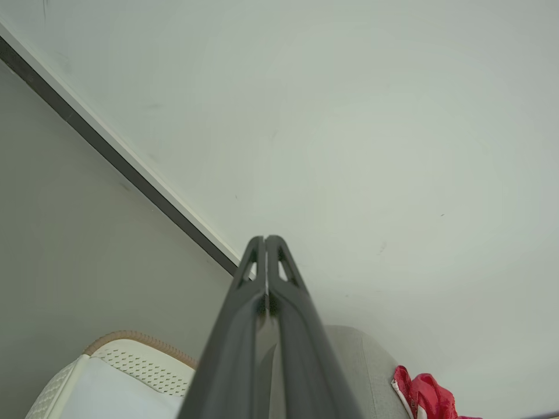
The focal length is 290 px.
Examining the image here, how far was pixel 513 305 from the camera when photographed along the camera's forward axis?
34.97 inches

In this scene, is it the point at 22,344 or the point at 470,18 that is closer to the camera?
the point at 22,344

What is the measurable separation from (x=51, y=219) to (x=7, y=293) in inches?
6.10

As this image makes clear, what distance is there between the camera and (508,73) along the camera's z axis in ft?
1.79

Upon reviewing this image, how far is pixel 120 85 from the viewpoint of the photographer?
580 millimetres

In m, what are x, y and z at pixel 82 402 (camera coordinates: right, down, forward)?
(-0.279, 0.275, 0.360)

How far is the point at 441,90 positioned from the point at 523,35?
0.492ft

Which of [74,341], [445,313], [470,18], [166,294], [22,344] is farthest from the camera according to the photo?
[445,313]

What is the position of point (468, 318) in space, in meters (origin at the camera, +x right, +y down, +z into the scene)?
(0.614, 0.356, 0.931)

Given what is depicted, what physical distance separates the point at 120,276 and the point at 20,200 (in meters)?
0.23

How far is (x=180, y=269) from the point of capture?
2.338 ft

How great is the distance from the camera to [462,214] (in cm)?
72.0

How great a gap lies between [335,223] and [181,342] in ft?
1.55

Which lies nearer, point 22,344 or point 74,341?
point 22,344

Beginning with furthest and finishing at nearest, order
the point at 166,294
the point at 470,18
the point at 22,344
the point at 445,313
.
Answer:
the point at 445,313, the point at 166,294, the point at 470,18, the point at 22,344

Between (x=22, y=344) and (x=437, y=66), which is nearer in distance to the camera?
(x=22, y=344)

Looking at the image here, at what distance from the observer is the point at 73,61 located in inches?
21.85

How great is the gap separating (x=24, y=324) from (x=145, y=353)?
0.19 m

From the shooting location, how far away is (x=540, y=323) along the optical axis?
3.052 feet

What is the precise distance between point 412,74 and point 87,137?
0.71 metres

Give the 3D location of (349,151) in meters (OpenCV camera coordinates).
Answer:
(0.153, -0.128, 0.645)

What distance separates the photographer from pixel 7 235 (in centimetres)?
42.1

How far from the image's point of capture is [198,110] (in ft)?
1.99
